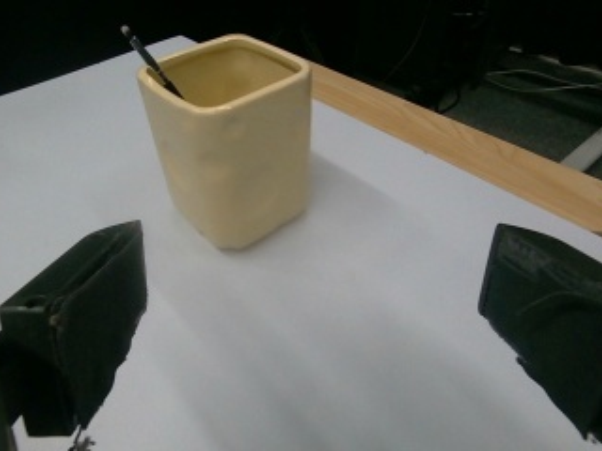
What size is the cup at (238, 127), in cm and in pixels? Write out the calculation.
Physical span ≈ 13.2 cm
Endpoints: (214, 40), (268, 234)
Span in pixels = √((268 - 214)² + (234 - 40)²) = 201 px
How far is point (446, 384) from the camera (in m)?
0.211
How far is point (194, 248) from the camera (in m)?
0.287
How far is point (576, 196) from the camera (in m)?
0.338
